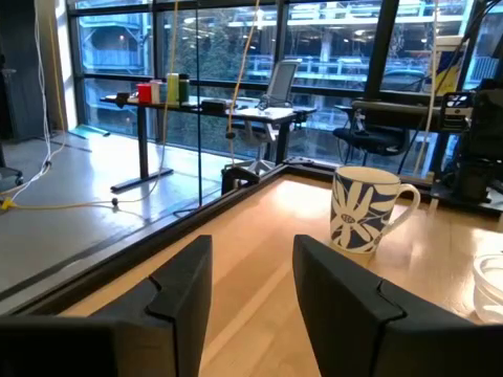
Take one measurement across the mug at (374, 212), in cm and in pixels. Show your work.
True span ≈ 11.8 cm
Edge pixels: (372, 251), (377, 169)
Span in pixels = √((377 - 372)² + (251 - 169)²) = 82 px
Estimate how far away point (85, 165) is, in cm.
348.6
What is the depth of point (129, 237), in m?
2.175
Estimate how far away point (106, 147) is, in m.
4.235
